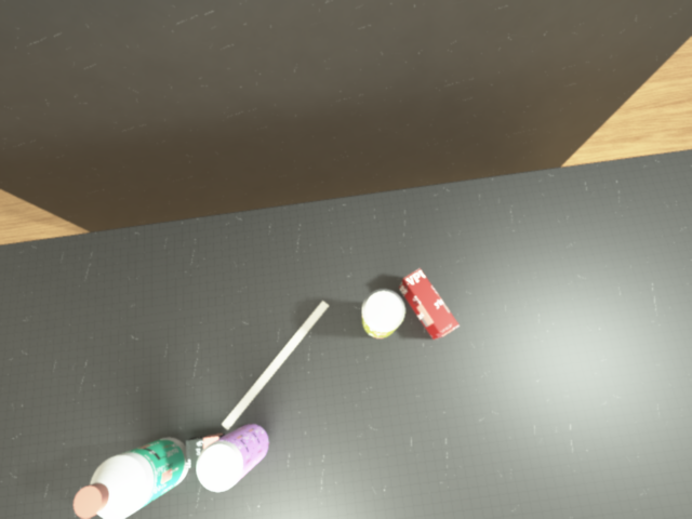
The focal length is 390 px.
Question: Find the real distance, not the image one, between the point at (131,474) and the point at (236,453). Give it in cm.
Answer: 13 cm

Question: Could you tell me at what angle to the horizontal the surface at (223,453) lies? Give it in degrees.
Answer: 0°

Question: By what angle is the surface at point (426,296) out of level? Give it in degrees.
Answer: 0°

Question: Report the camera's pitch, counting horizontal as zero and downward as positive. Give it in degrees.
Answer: 75°

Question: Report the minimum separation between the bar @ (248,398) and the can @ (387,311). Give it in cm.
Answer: 6 cm

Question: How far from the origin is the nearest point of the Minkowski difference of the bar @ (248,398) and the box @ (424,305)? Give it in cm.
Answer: 12 cm

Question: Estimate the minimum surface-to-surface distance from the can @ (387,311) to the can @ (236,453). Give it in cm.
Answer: 21 cm

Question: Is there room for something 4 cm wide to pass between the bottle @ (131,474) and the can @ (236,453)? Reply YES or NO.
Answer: YES

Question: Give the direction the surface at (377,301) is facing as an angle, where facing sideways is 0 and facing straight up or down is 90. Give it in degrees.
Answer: 90°

